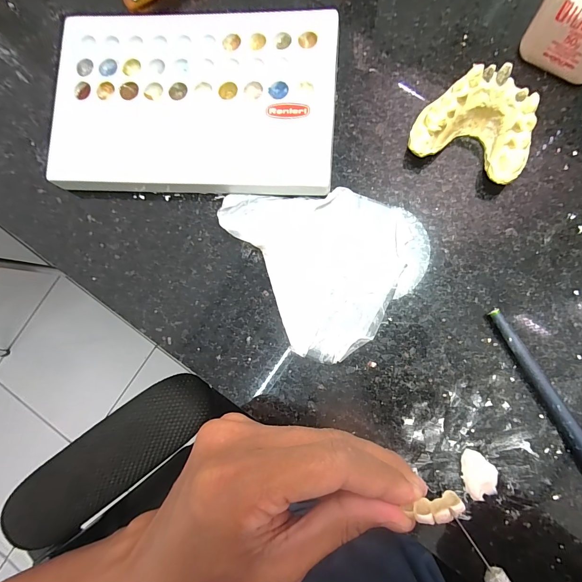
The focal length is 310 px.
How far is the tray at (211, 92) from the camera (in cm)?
16.9
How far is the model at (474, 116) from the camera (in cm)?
15.1
